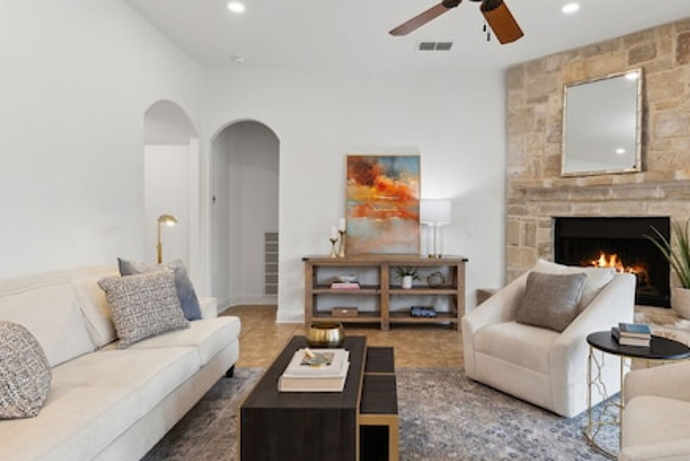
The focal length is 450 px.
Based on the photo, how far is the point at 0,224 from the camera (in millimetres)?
2580

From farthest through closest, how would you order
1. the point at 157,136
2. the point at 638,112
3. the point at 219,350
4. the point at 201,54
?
the point at 157,136
the point at 201,54
the point at 638,112
the point at 219,350

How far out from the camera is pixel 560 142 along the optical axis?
4.38 metres

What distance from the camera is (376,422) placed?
1771mm

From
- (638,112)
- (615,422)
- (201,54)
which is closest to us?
(615,422)

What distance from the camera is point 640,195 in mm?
3819

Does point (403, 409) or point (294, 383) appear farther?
point (403, 409)

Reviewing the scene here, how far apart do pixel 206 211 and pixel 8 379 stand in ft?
11.8

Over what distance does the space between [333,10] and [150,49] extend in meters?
1.64

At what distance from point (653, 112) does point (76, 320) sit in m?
4.57

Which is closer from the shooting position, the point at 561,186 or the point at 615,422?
the point at 615,422

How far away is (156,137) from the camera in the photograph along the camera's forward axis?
564 cm

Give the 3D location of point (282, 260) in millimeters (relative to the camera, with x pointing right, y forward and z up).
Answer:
(-688, 5189, -336)

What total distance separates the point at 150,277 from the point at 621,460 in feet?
8.56

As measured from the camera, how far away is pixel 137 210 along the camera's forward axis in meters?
3.89

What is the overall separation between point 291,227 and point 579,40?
137 inches

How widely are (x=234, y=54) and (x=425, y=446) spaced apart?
4051mm

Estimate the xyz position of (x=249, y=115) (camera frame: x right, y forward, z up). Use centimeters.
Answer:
(-105, 519, 129)

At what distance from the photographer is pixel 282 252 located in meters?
5.19

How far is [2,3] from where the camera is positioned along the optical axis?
2.56 metres

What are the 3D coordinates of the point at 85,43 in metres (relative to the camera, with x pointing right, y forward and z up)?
(-1.73, 3.22, 1.26)

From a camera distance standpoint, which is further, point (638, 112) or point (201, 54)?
point (201, 54)

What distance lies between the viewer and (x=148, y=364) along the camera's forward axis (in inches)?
90.3
